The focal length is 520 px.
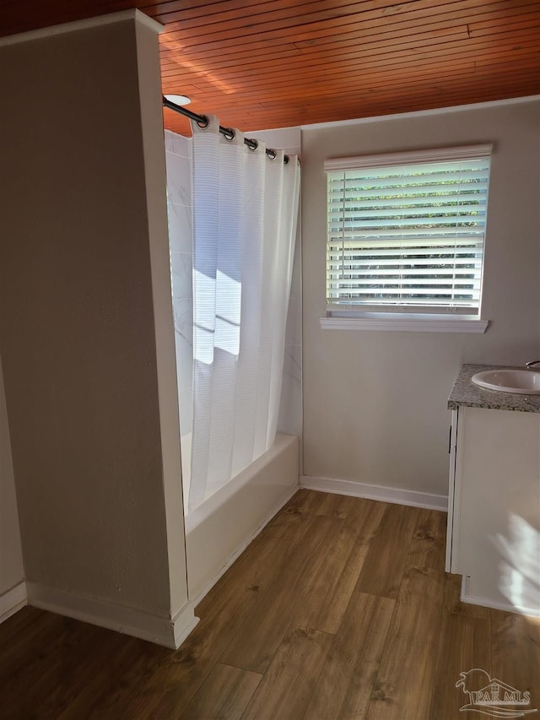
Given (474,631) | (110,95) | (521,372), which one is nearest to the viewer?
(110,95)

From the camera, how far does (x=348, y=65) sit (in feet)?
6.58

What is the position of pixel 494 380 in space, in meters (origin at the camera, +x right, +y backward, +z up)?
(1.08, -2.51, -0.10)

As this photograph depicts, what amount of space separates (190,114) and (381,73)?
0.80 metres

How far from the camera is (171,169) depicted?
2.77m

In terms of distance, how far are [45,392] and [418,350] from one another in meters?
1.91

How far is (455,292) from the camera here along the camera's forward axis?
276 centimetres

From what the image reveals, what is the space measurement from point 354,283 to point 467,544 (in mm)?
1488

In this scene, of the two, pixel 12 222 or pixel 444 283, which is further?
pixel 444 283

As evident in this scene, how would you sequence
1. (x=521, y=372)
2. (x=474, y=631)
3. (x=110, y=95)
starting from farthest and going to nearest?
(x=521, y=372) → (x=474, y=631) → (x=110, y=95)

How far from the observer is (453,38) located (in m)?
1.79

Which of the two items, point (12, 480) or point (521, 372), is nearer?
point (12, 480)

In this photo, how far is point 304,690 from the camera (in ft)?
5.66

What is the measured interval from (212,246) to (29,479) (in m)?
1.20

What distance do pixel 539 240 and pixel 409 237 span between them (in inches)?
24.7

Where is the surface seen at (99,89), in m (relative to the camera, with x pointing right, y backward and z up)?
(-0.54, -1.65, 0.86)

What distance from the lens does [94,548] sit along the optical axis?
201 cm

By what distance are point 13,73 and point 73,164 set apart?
0.37 m

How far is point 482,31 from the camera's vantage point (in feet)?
5.70

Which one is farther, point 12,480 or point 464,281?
point 464,281

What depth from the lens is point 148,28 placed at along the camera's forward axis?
1.63 m

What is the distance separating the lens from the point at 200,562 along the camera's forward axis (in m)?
2.21

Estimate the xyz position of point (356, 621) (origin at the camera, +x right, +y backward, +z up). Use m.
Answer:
(0.34, -2.06, -1.03)
